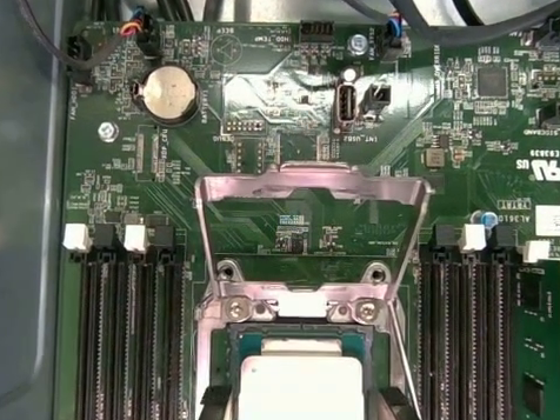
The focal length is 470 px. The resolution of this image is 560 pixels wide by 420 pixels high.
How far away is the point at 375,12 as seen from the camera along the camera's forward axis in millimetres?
151

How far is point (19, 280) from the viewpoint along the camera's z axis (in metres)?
0.151

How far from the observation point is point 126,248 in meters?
0.156

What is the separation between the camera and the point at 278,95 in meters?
0.178

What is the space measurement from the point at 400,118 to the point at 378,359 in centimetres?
9.0

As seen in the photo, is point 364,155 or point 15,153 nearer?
point 15,153

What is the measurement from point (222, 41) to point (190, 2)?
0.033 meters

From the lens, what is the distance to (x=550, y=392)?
14.5 cm

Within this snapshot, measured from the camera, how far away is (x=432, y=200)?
17.5 centimetres

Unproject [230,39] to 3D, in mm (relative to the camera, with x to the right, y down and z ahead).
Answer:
(-19, -66, 179)

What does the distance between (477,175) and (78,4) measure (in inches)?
6.69

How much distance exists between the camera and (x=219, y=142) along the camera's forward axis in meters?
0.176

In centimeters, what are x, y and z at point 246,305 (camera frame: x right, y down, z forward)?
(-1.2, 3.4, 16.7)

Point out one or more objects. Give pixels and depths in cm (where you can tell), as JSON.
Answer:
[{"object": "load plate", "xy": [310, 185]}, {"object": "socket", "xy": [304, 337], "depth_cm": 16.5}, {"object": "cpu", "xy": [300, 418], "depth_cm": 15.6}]

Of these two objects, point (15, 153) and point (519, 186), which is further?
point (519, 186)

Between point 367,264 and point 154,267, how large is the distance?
3.08 inches

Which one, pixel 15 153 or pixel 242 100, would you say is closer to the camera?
pixel 15 153

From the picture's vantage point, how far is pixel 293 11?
194 mm
